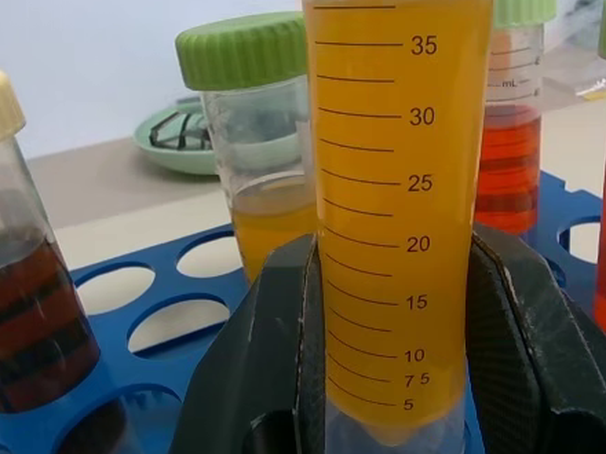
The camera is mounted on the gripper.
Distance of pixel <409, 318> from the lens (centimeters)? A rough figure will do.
~8 cm.
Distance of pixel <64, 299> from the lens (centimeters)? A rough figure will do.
~14 cm.
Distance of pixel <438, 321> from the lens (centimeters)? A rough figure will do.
~9 cm.
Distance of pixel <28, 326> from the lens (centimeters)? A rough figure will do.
~13 cm.
